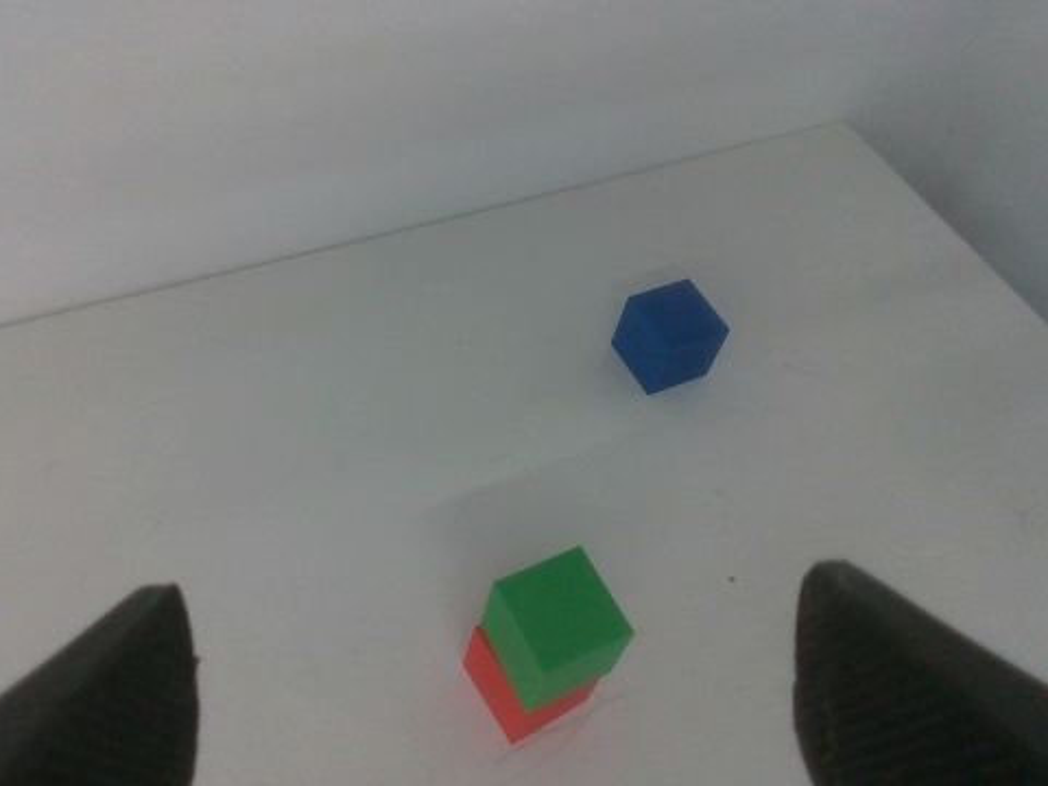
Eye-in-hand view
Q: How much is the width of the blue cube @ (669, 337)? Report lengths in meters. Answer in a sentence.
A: Side to side, the width of the blue cube @ (669, 337) is about 0.070 meters.
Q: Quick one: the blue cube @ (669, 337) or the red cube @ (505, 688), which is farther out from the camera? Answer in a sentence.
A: Checking the red cube @ (505, 688) against the blue cube @ (669, 337), the farther from the camera turns out to be the blue cube.
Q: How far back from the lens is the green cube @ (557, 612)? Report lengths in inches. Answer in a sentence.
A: Relative to the camera, the green cube @ (557, 612) sits at a depth of 18.2 inches.
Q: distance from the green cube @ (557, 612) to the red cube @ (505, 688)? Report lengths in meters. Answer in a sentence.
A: The real-world distance between the green cube @ (557, 612) and the red cube @ (505, 688) is approximately 0.068 meters.
